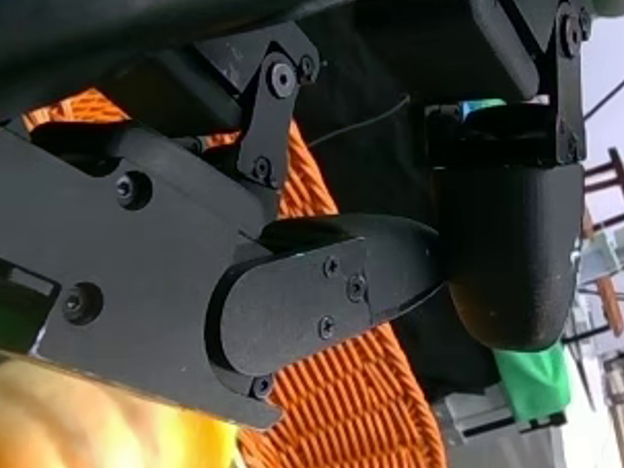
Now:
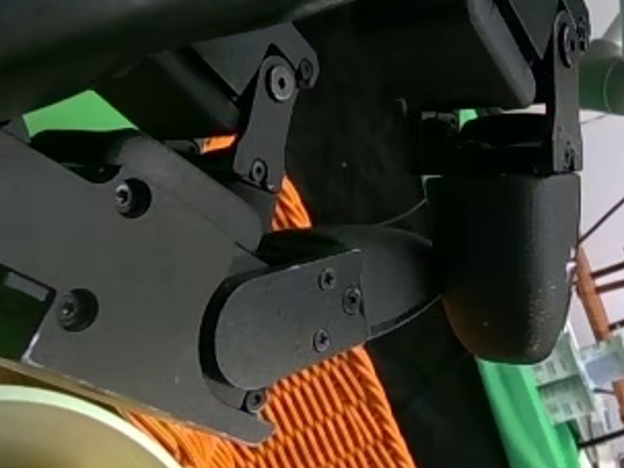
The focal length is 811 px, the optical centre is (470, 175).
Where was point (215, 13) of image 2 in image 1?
on the gripper
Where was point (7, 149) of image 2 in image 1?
on the gripper
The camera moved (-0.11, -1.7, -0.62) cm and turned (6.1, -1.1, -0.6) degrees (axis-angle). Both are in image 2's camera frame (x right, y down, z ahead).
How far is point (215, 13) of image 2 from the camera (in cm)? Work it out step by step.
In image 1: it moves with the camera, so can't triangulate
Estimated depth ≈ 8.0 cm
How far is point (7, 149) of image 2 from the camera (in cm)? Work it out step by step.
In image 1: it moves with the camera, so can't triangulate
Estimated depth ≈ 8.9 cm
